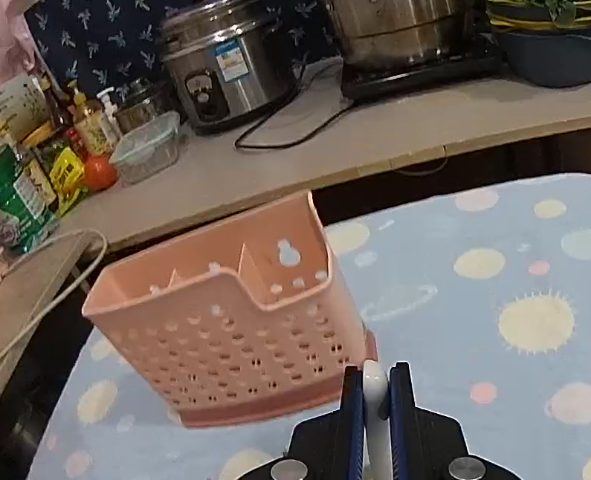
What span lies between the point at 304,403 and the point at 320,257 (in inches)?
4.57

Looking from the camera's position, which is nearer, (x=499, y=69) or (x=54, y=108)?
(x=499, y=69)

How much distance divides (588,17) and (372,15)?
33.0 centimetres

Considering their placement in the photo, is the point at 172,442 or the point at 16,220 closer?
the point at 172,442

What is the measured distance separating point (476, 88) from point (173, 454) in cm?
66.4

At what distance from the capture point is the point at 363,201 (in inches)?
25.66

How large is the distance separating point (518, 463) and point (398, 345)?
14.4cm

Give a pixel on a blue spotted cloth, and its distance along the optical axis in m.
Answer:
(560, 333), 0.300 m

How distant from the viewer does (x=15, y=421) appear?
0.58 meters

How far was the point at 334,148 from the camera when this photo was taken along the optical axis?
2.130 ft

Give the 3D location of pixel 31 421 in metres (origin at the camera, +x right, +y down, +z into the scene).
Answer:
(-0.432, 0.271, 0.603)

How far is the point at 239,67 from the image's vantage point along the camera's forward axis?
0.82 meters

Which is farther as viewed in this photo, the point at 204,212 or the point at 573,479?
the point at 204,212

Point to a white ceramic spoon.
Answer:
[373, 396]

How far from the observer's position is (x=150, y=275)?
359mm

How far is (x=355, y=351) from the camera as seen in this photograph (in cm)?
32.8

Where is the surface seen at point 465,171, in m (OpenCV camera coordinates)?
(0.251, -0.105, 0.649)

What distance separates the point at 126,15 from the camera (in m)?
1.05

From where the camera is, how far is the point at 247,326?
30.2 cm
